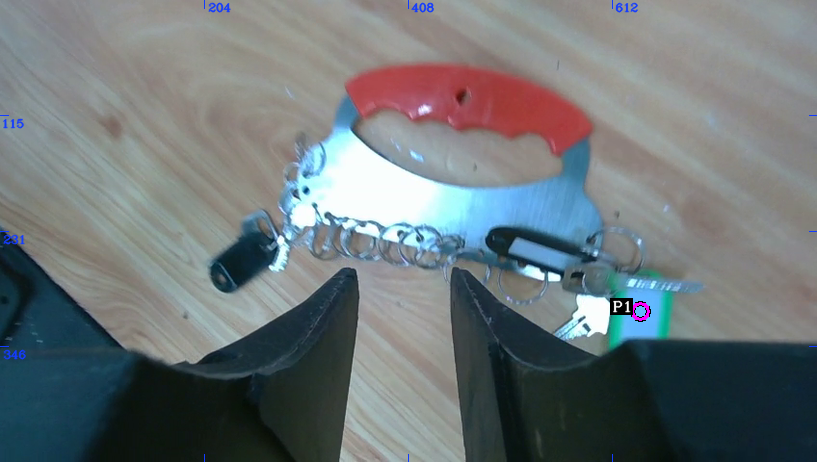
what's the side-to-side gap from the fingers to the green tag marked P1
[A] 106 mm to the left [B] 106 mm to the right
[B] 106 mm to the right
